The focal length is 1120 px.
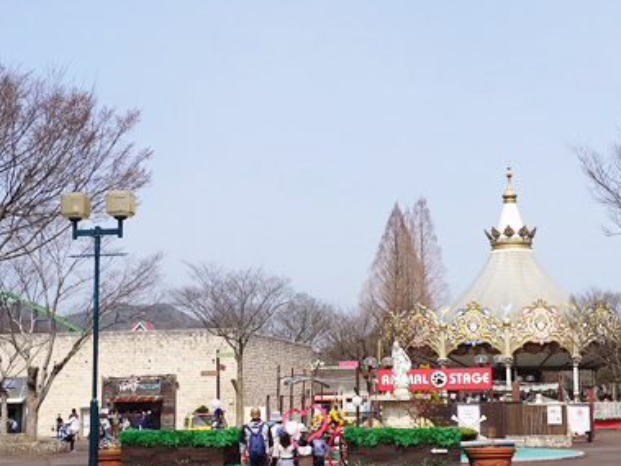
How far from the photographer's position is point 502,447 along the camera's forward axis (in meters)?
21.9

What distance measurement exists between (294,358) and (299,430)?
4436 cm

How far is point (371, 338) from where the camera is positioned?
223 ft

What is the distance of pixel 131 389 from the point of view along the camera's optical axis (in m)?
59.5

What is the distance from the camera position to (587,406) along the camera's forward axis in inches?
1918

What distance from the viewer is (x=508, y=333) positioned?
43.7 meters

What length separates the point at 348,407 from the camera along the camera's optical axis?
3393 centimetres

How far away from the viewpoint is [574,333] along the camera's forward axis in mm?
43532

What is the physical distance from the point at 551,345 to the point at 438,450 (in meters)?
24.3

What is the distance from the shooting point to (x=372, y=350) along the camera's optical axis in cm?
6796

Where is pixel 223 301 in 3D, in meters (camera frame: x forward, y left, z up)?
(58.53, 4.54, -3.58)

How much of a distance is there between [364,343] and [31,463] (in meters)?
32.6

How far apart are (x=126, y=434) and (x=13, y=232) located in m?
5.42

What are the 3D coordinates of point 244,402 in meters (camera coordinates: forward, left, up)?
(59.93, 3.51, -9.12)

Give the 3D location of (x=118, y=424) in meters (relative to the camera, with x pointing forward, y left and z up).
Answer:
(55.23, 9.46, -9.45)

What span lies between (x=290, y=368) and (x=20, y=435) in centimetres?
2286

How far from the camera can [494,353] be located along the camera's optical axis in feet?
159
